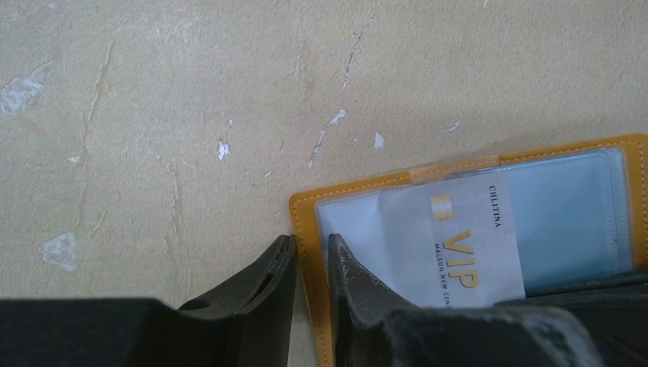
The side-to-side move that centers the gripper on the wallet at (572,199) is 11.8 cm to the right.
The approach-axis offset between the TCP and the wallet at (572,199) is 1.3 cm.
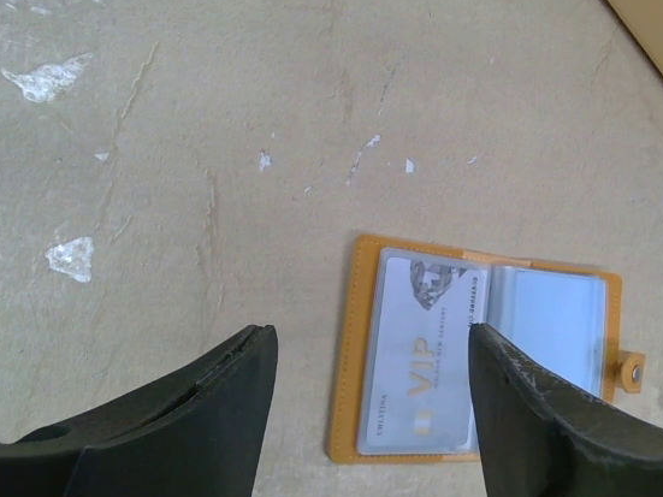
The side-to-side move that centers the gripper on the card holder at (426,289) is 2.2 cm to the right.
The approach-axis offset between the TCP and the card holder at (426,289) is 7.1 cm.
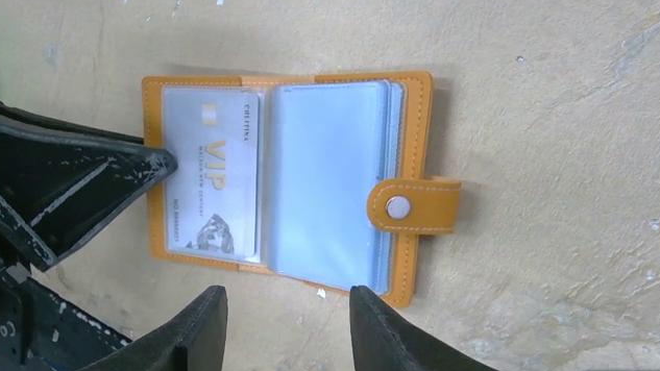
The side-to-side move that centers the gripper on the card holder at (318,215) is 1.4 cm to the right.
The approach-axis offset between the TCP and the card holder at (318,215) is 6.7 cm.
